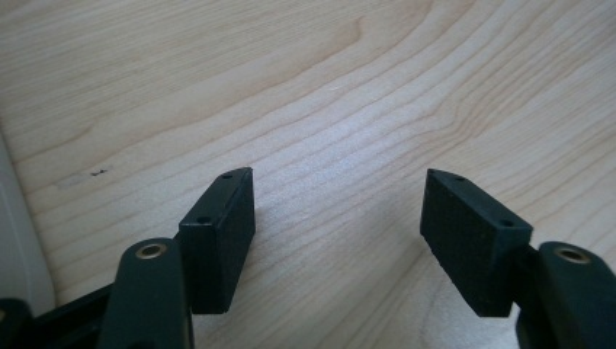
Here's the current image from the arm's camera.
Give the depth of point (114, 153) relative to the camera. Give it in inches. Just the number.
4.6

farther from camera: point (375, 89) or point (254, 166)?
point (375, 89)

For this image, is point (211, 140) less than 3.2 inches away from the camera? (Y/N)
N

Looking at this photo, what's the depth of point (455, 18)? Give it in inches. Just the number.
6.6

